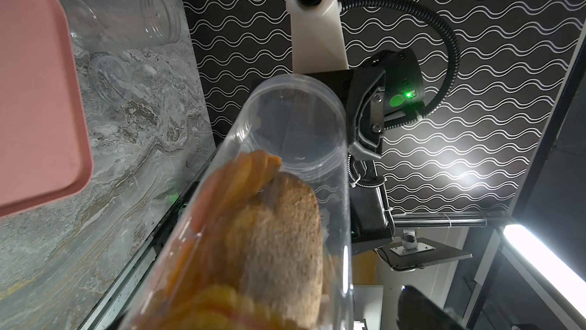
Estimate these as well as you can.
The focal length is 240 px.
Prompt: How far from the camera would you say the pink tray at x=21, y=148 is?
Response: Around 24 cm.

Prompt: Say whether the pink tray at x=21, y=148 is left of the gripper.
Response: yes

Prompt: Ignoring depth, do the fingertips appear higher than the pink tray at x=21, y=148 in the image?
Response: No.

